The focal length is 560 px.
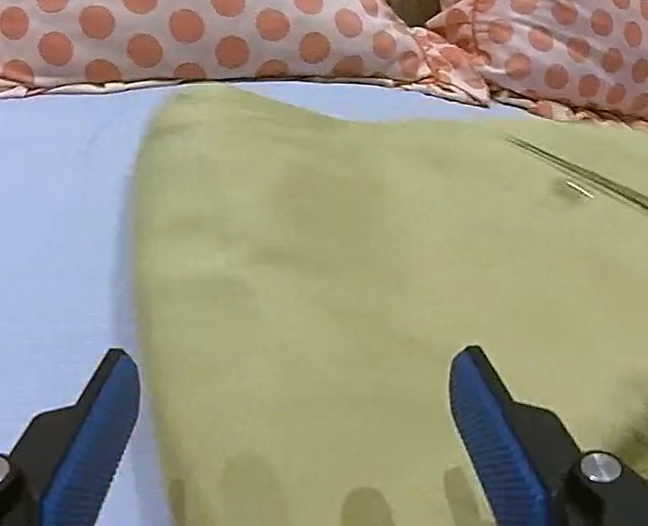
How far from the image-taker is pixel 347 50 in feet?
1.550

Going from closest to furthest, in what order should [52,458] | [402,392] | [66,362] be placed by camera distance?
[52,458], [402,392], [66,362]

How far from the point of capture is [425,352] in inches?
7.46

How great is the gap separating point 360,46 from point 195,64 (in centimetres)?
15.1

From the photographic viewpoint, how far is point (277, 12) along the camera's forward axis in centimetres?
43.8

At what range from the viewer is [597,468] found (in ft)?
0.242

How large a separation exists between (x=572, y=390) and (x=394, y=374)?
62 millimetres

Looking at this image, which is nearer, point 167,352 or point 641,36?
point 167,352

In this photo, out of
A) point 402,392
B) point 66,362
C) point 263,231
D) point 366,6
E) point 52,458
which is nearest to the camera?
point 52,458

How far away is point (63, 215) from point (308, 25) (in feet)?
0.933

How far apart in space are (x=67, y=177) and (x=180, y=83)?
6.70 inches

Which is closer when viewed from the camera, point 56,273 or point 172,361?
point 172,361

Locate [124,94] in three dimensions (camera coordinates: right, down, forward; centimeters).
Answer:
(-15.8, -13.2, 40.8)

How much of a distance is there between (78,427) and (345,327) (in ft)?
0.393

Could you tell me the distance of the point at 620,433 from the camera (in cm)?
16.0

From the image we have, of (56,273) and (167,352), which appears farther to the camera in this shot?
(56,273)

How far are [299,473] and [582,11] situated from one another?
54.6 cm

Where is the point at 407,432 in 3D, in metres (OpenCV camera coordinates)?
(0.025, 0.051, 0.162)

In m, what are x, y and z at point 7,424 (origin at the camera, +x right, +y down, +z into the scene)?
(-0.109, 0.059, 0.168)

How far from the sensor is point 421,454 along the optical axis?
0.156 metres

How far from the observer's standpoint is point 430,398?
0.173m

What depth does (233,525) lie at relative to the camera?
0.135 meters

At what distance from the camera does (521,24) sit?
1.680ft
